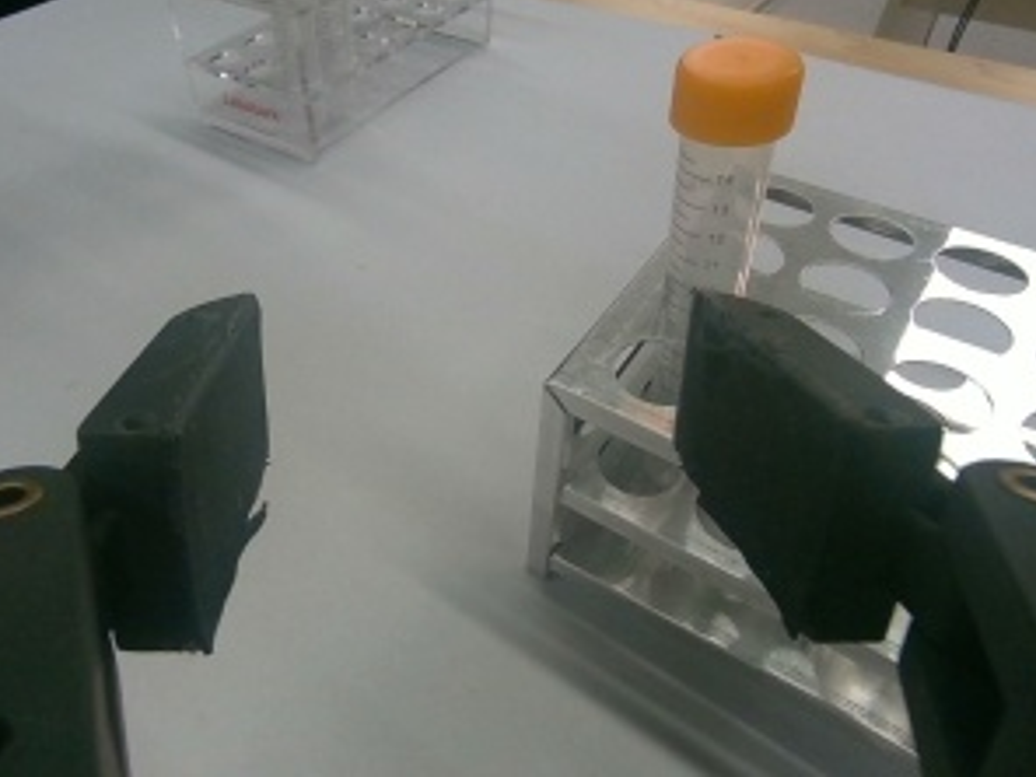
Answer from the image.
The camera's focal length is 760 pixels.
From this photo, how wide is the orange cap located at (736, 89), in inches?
0.8 in
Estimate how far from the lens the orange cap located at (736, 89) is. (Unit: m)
0.125 m
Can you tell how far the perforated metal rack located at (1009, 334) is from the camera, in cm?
15.9 cm
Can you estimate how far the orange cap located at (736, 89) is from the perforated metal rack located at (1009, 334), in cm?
8.9 cm
